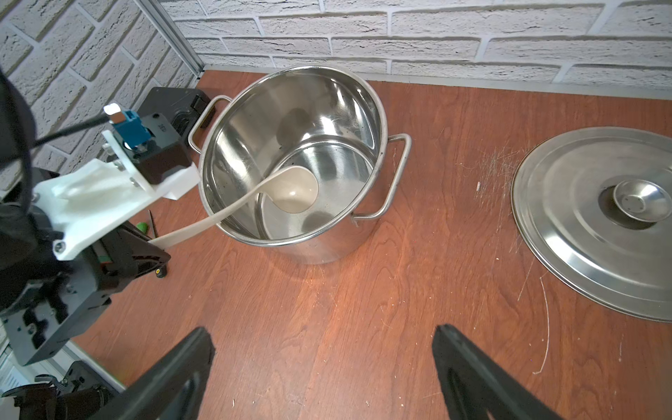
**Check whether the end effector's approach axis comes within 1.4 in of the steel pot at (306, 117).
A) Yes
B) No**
B) No

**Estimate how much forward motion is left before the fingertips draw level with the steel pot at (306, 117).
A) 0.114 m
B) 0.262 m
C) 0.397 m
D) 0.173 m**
C) 0.397 m

